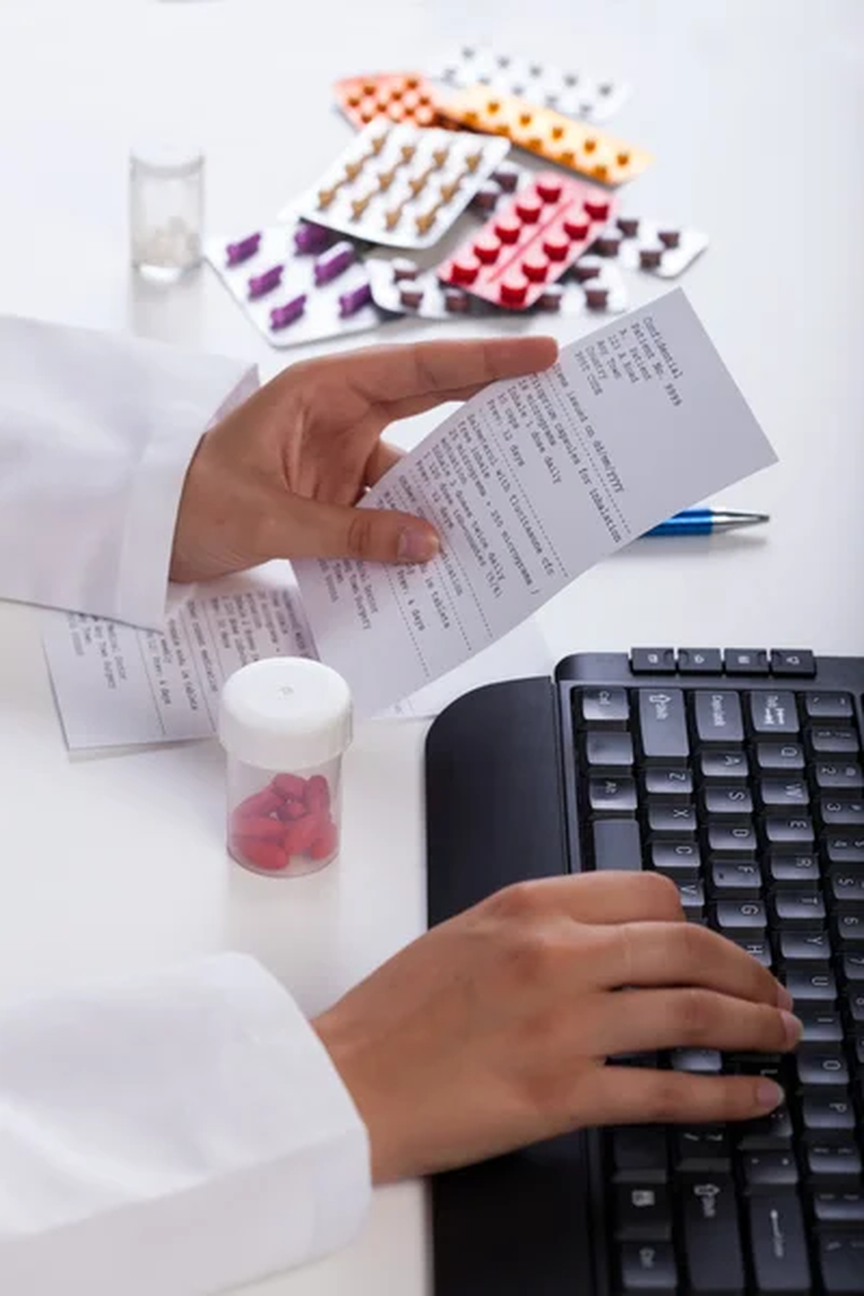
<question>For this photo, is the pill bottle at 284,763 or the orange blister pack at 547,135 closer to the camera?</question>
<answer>the pill bottle</answer>
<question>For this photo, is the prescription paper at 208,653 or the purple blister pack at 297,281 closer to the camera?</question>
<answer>the prescription paper</answer>
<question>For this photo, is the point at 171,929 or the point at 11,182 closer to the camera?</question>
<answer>the point at 171,929</answer>
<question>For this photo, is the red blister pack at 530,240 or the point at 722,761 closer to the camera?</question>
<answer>the point at 722,761</answer>
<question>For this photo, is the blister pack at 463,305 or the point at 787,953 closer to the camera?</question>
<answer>the point at 787,953</answer>
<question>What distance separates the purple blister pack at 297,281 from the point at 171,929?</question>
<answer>380 mm</answer>
